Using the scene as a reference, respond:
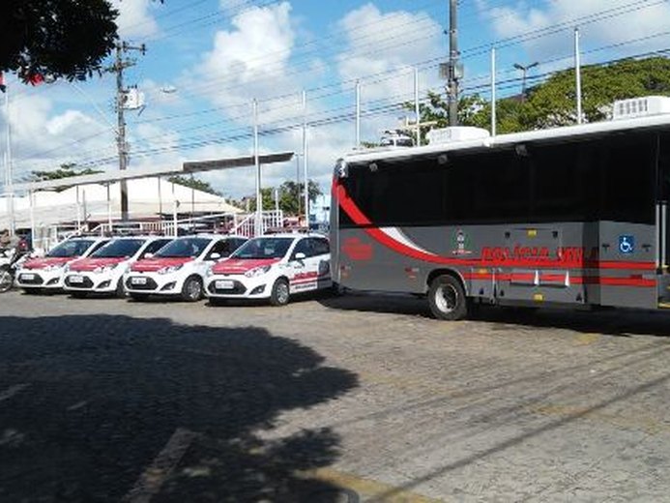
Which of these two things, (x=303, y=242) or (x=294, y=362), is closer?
(x=294, y=362)

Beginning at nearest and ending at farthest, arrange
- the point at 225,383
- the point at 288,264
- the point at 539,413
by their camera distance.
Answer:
the point at 539,413
the point at 225,383
the point at 288,264

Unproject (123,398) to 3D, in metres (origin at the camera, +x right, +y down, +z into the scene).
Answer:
(-2.16, 1.49, 8.53)

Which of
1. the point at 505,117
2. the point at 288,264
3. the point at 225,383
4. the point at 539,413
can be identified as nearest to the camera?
the point at 539,413

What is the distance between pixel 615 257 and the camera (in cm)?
1228

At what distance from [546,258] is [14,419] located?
27.8ft

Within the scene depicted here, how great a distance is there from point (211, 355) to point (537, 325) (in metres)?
5.93

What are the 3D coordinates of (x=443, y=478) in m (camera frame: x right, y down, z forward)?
(0.74, 1.54, 5.70)

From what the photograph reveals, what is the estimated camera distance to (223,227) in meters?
32.9

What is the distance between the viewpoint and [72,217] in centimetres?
5063

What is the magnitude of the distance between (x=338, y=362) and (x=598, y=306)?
179 inches

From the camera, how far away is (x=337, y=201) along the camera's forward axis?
17.1 meters

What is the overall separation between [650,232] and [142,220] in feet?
105

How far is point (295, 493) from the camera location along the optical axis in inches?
215

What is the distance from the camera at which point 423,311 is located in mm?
16764

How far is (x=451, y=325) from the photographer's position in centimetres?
1438

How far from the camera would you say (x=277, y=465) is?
6103 millimetres

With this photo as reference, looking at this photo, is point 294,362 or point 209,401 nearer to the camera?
point 209,401

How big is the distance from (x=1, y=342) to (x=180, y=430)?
6.97 m

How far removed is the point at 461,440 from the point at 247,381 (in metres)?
3.32

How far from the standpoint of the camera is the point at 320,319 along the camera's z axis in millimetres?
15639

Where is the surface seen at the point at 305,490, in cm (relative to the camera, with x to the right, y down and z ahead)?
(-19, 158, 553)

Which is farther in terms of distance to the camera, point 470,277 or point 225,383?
point 470,277
